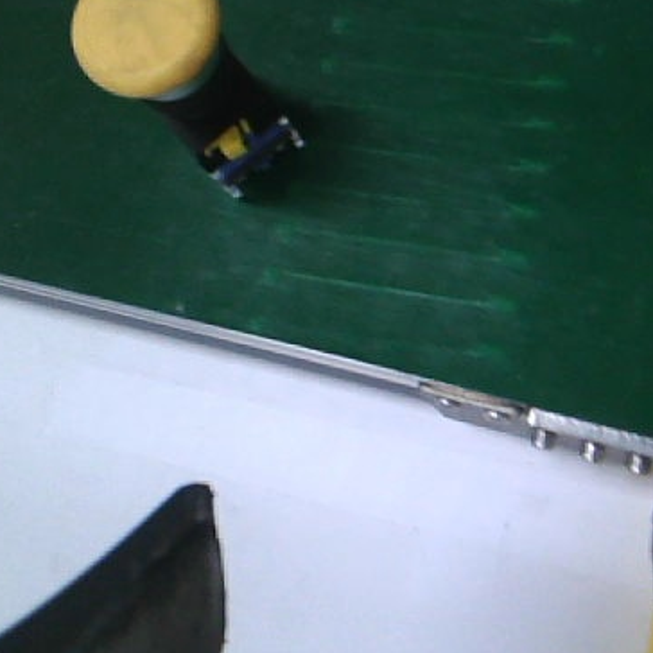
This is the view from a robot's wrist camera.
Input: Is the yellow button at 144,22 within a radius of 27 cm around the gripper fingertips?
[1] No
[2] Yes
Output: [2]
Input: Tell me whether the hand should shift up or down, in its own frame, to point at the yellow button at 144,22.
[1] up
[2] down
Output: [1]
